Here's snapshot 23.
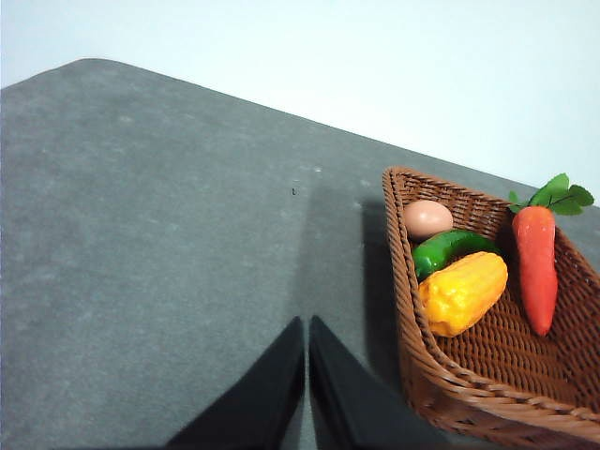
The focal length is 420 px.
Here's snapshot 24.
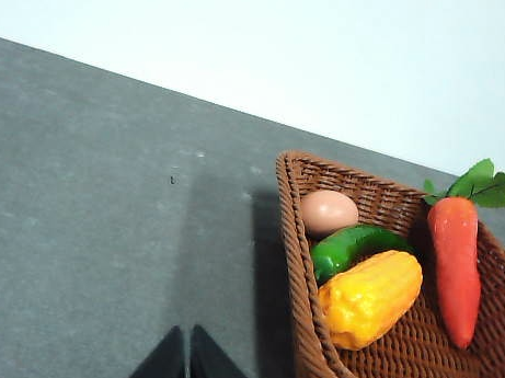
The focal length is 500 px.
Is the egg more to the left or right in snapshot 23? right
